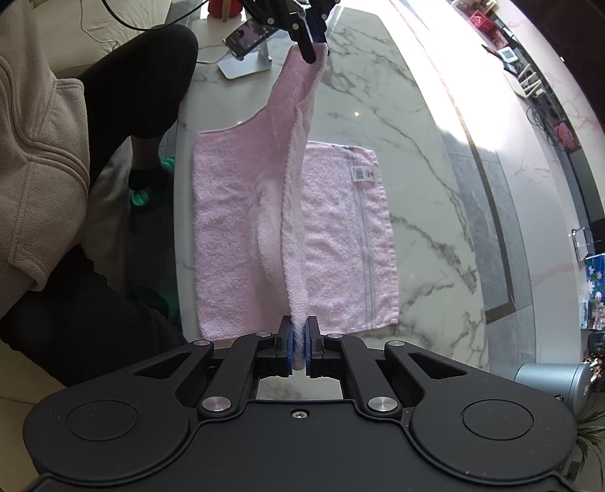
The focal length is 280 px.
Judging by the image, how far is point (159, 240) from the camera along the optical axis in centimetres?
76.7

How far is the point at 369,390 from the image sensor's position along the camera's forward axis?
0.062 metres

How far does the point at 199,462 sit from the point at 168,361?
0.046m

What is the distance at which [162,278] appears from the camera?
0.747 m

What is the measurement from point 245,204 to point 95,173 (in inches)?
12.19

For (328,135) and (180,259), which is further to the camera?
(328,135)

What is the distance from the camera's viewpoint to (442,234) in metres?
0.522

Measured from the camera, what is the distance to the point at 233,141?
44.9 cm

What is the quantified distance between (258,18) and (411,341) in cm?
51.4

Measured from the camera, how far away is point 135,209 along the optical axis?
0.741 metres

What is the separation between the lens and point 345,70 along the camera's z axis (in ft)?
1.827

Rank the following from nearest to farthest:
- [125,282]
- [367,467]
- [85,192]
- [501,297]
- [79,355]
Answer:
1. [367,467]
2. [79,355]
3. [85,192]
4. [125,282]
5. [501,297]

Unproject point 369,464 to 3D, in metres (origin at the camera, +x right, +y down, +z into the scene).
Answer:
(0.012, 0.038, 0.040)

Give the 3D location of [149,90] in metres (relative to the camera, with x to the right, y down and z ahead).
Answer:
(-0.268, -0.292, 0.386)

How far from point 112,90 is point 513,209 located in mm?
1699

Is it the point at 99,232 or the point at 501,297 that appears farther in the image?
the point at 501,297

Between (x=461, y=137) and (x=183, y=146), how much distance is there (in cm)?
133.9

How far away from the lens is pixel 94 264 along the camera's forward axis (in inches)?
16.93

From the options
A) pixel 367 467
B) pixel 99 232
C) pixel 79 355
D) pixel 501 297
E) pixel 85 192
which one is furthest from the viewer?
pixel 501 297

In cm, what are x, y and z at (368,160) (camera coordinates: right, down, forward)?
(12.7, -17.8, 50.0)

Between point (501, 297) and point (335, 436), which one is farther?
point (501, 297)

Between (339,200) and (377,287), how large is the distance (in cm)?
15.8

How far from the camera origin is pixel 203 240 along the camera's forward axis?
1.312 ft
